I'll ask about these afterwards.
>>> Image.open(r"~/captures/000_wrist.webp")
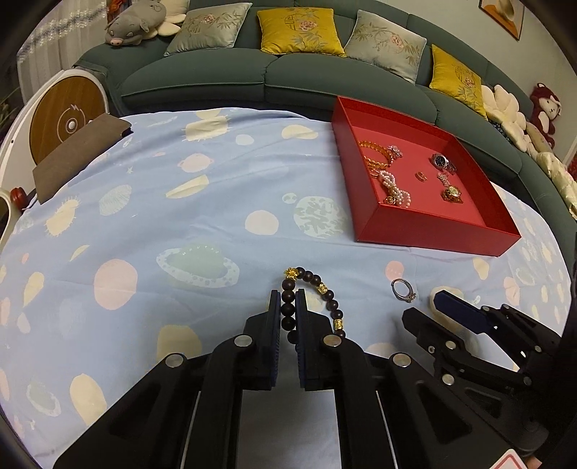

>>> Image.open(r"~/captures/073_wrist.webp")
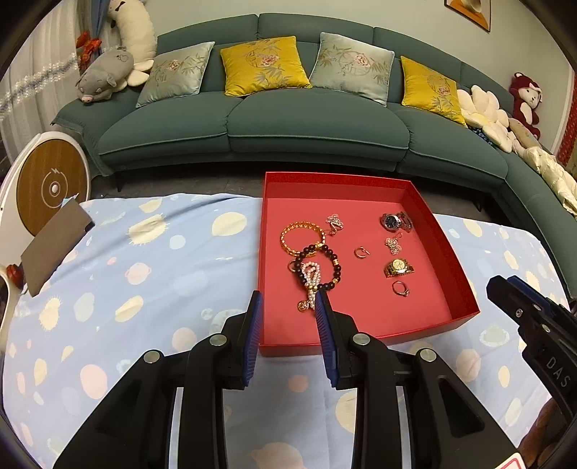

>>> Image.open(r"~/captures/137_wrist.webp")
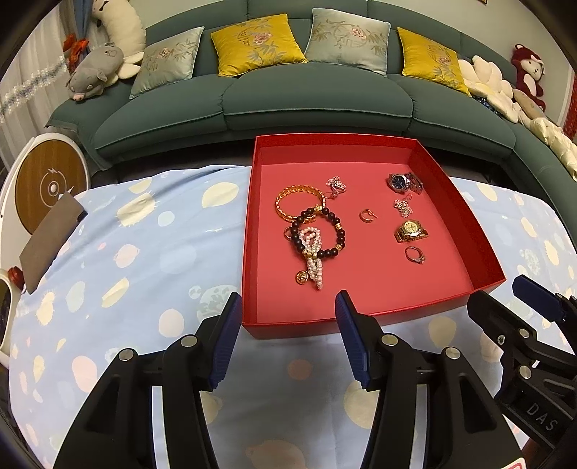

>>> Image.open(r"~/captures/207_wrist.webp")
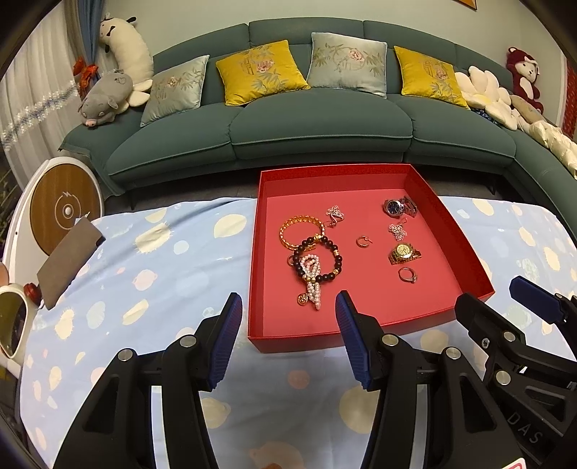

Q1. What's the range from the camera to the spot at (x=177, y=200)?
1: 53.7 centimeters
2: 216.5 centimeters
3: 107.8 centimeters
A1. 3: 107.8 centimeters

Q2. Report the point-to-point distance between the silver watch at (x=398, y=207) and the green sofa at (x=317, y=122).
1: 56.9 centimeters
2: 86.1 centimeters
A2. 1: 56.9 centimeters

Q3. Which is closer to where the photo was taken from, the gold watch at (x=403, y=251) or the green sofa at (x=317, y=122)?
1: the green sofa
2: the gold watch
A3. 2: the gold watch

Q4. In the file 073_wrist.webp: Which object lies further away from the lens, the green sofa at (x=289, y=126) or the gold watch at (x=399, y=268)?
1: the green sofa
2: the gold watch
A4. 1: the green sofa

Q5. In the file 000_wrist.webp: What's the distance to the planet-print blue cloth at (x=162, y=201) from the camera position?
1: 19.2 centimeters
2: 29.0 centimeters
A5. 1: 19.2 centimeters

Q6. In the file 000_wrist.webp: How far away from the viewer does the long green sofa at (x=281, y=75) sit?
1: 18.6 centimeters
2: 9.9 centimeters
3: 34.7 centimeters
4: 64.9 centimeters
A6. 4: 64.9 centimeters

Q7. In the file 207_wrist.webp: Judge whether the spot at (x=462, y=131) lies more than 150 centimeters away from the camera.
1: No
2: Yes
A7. 1: No

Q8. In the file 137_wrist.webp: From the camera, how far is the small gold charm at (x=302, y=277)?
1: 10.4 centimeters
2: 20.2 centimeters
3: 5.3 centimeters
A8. 2: 20.2 centimeters

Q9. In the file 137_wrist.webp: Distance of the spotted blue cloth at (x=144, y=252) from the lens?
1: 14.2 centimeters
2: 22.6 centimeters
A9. 2: 22.6 centimeters

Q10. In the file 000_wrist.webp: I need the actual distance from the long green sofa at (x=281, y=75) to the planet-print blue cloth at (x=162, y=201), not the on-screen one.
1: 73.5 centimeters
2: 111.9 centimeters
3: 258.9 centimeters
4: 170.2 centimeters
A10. 1: 73.5 centimeters

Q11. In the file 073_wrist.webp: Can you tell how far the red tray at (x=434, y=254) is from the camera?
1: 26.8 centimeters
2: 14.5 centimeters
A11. 1: 26.8 centimeters

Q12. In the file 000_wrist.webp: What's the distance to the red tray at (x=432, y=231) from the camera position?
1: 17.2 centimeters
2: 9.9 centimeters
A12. 1: 17.2 centimeters

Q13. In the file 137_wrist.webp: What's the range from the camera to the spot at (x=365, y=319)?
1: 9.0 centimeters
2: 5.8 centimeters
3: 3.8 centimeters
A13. 1: 9.0 centimeters

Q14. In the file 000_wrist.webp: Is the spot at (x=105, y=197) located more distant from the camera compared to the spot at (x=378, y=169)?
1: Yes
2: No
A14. 2: No

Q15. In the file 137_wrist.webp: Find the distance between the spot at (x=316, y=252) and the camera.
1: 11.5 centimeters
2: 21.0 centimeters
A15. 2: 21.0 centimeters

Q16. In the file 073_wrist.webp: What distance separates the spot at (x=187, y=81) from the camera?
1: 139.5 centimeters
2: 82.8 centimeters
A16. 2: 82.8 centimeters

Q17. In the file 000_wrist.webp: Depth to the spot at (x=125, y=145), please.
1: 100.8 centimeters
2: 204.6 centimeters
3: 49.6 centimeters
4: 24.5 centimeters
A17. 4: 24.5 centimeters

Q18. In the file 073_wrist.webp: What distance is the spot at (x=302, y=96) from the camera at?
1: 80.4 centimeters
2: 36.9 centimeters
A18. 1: 80.4 centimeters

